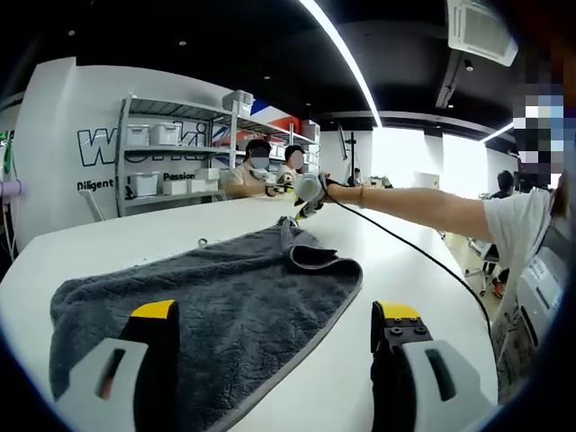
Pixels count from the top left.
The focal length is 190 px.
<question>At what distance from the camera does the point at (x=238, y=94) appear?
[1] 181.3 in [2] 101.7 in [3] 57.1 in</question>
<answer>2</answer>
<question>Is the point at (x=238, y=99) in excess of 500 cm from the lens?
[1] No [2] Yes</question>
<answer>1</answer>
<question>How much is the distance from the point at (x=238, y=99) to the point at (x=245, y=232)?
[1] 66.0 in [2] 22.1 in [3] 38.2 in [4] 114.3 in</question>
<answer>4</answer>
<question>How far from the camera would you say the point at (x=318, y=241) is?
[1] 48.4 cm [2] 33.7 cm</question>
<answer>1</answer>
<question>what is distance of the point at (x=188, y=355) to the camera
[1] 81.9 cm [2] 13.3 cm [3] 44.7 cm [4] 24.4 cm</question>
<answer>2</answer>
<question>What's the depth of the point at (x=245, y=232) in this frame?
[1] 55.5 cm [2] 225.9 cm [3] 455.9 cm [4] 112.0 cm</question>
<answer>1</answer>
